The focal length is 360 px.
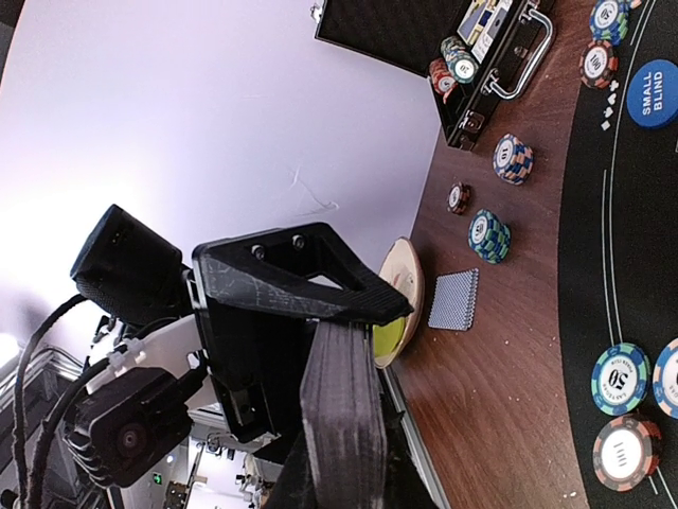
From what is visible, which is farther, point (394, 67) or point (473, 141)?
point (394, 67)

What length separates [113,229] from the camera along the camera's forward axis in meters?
0.179

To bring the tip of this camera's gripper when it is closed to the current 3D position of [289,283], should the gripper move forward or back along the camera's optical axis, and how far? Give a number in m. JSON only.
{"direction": "forward", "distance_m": 0.033}

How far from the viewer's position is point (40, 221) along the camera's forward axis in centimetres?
58.1

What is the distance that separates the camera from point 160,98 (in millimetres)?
544

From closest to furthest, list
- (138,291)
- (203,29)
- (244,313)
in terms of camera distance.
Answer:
(244,313), (138,291), (203,29)

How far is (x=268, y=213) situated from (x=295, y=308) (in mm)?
526

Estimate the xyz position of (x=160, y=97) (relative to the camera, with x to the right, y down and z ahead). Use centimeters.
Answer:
(-32.6, -27.5, 54.3)

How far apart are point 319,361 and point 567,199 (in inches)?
9.49

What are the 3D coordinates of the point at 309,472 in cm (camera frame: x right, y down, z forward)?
(-0.7, 4.8, 6.8)

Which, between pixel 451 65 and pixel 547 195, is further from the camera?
pixel 451 65

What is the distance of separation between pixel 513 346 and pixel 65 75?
33.13 inches

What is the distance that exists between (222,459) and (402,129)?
4022 mm

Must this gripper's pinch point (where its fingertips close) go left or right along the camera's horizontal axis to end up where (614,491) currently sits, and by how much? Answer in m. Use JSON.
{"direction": "right", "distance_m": 0.146}

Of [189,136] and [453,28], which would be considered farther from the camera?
[189,136]

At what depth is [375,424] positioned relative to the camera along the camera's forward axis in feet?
0.197

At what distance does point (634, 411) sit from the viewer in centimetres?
13.5

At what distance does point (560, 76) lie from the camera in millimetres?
258

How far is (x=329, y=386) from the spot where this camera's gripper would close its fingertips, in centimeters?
3.5

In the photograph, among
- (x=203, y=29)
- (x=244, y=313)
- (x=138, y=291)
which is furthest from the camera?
(x=203, y=29)

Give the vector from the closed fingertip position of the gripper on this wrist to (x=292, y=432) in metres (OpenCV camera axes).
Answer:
(-0.029, 0.042, 0.084)

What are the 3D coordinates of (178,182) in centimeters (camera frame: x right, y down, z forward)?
(-29.8, -12.4, 59.3)

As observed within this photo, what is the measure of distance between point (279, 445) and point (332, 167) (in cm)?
51.2

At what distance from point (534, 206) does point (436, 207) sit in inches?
8.93

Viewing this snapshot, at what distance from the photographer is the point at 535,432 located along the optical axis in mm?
210

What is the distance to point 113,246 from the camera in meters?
0.178

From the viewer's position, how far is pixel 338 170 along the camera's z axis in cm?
61.5
